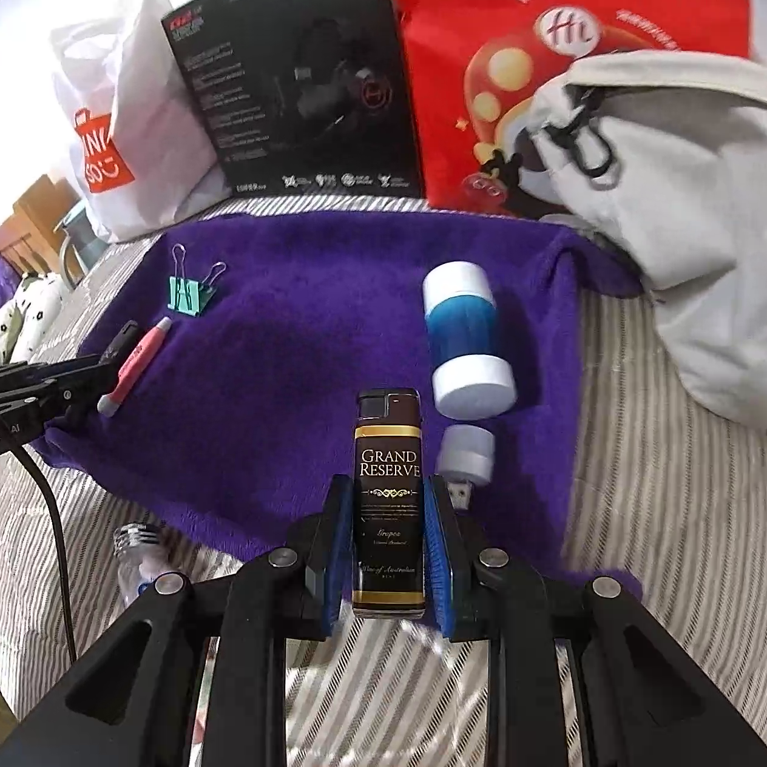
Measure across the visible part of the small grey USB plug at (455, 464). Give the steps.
True size: about 2.3 cm
Edges: (437, 461), (491, 472)
Apparent size = sqrt((491 - 437)^2 + (472 - 461)^2) = 55 px
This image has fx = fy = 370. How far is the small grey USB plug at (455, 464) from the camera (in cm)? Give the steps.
Depth = focal length * true size / apparent size = 370 * 2.3 / 55 = 15.5 cm
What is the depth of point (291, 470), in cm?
18.1
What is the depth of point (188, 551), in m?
0.17
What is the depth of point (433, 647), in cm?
13.3
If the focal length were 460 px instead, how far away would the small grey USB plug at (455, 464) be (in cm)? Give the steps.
Depth = focal length * true size / apparent size = 460 * 2.3 / 55 = 19.2 cm
